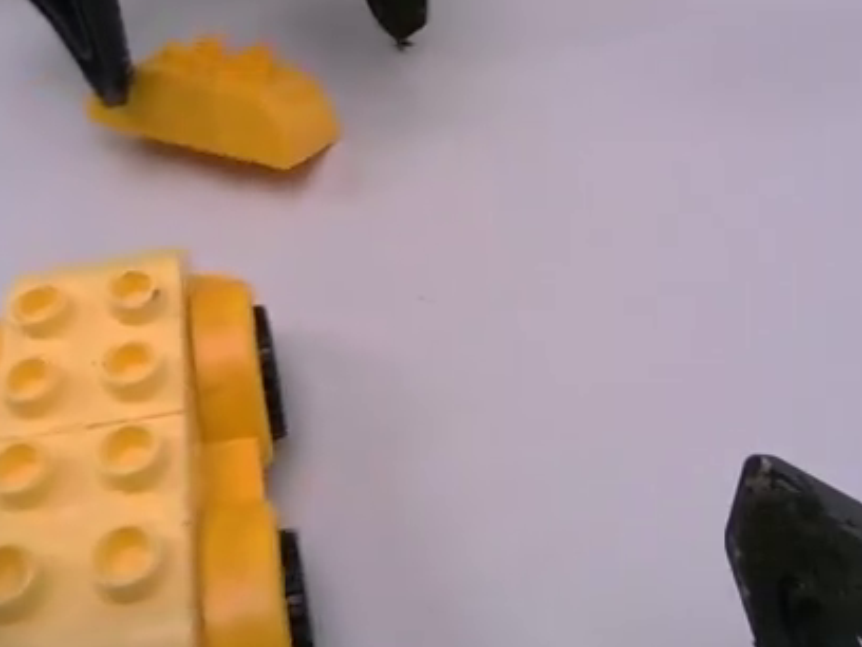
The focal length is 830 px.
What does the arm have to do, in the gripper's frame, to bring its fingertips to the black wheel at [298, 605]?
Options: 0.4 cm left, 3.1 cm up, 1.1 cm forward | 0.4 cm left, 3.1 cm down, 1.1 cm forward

0.4 cm left, 3.1 cm down, 1.1 cm forward

